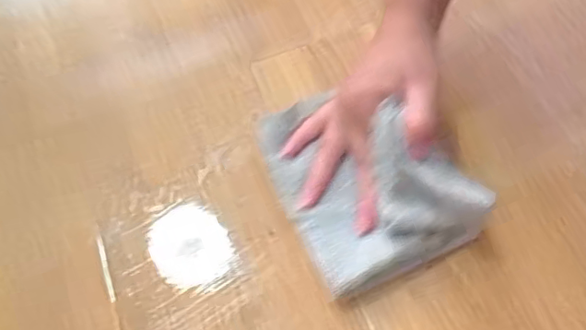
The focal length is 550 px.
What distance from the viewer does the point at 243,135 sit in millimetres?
447

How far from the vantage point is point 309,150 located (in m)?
0.413

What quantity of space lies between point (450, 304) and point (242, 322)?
13.9 centimetres

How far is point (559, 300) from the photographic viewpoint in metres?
0.367

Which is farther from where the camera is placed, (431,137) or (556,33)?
(556,33)

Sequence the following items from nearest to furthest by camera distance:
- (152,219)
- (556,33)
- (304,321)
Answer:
(304,321) < (152,219) < (556,33)

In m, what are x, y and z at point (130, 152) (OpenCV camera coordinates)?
(-0.132, -0.010, 0.451)

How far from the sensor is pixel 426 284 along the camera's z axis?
0.376 metres

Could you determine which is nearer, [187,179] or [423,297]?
[423,297]

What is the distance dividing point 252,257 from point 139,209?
0.095 meters

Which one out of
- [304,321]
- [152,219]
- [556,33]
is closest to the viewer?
[304,321]

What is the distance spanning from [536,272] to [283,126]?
0.676ft

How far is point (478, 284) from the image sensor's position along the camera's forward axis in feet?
1.228

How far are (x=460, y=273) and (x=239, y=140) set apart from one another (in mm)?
195

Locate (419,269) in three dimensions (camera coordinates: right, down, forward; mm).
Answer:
(87, 72, 380)

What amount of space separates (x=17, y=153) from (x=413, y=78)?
0.320m

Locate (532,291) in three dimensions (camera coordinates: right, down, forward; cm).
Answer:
(16.0, 8.5, 37.1)

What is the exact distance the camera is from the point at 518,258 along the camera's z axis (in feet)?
1.249

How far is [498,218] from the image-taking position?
0.392m

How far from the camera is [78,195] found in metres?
0.433

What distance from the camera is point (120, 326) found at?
0.378 m

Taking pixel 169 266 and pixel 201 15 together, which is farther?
pixel 201 15

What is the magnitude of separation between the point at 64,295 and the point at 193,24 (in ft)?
0.857
